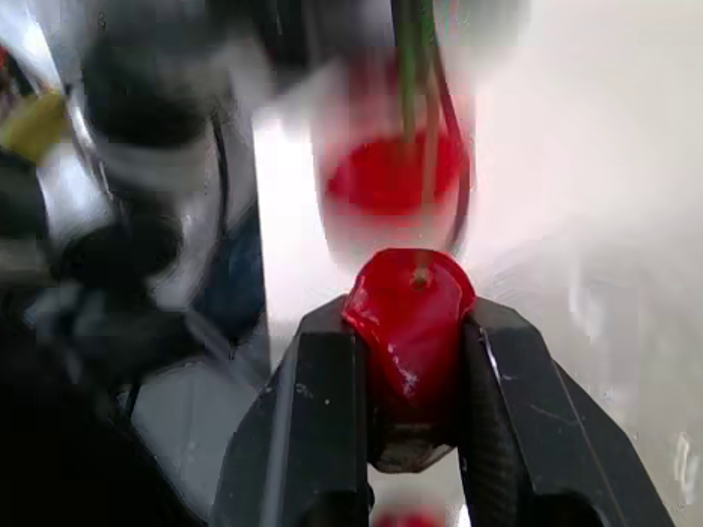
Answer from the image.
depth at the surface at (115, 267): 306 millimeters.
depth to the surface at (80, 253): 298 millimeters.
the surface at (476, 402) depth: 75 millimeters.
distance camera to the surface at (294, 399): 65 millimeters.
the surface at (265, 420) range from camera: 64 millimeters.
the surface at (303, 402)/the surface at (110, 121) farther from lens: The surface at (110, 121).
